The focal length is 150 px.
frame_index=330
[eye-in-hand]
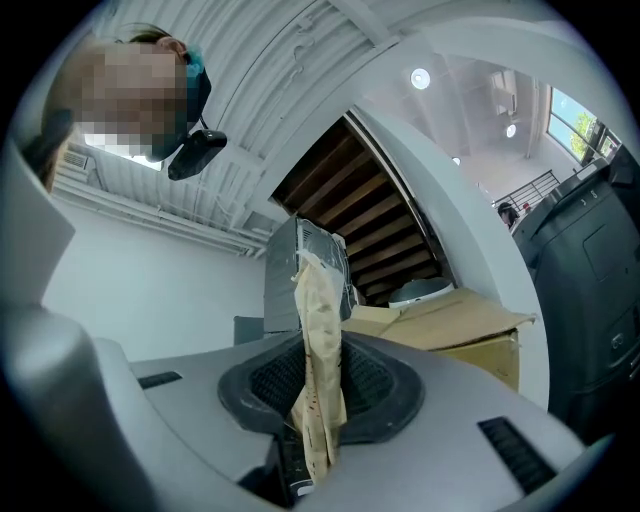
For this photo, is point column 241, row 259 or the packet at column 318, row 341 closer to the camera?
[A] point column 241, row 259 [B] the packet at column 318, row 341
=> B
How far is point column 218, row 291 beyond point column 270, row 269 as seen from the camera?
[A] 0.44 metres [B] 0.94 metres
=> B
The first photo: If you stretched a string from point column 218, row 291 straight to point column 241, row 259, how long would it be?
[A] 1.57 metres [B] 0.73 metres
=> B
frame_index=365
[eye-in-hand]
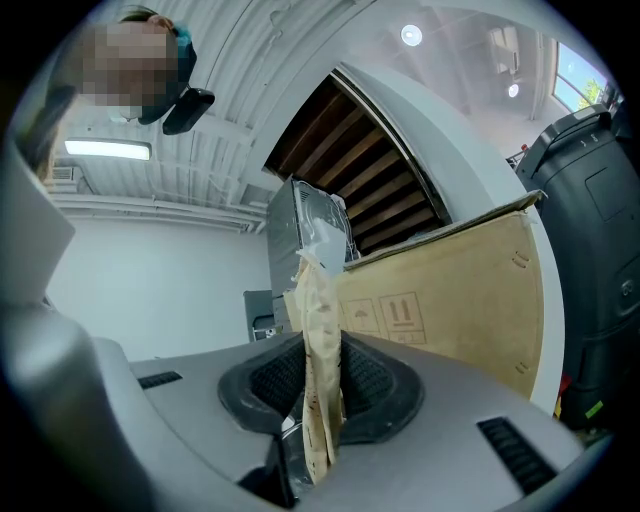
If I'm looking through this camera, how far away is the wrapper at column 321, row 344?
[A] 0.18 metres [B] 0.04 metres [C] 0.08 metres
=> C
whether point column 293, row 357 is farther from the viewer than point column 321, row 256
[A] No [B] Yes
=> A
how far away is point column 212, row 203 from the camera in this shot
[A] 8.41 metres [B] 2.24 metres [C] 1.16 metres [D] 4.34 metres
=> B
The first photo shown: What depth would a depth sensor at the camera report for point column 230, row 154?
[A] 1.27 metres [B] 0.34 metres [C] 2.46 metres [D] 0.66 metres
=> A
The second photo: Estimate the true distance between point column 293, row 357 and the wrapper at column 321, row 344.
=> 0.02 metres.
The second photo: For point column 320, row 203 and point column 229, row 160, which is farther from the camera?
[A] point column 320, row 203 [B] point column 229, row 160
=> B
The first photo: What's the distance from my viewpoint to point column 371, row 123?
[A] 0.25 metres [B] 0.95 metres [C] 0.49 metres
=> B
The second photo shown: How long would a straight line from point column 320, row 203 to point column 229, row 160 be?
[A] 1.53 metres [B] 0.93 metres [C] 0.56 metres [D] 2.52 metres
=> A
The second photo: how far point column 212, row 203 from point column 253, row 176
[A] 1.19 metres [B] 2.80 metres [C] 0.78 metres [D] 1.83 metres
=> A
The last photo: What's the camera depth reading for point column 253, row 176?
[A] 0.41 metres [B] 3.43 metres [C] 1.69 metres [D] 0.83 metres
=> C
